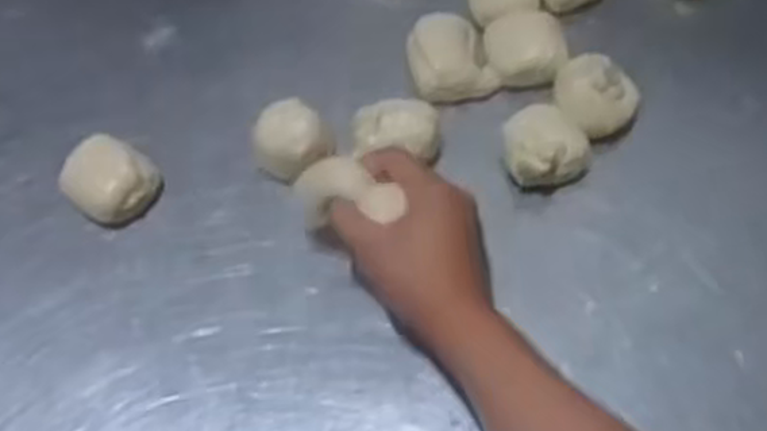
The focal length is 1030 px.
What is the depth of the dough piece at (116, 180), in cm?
70.9
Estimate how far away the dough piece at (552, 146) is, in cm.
71.0
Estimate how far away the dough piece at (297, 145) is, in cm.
71.6
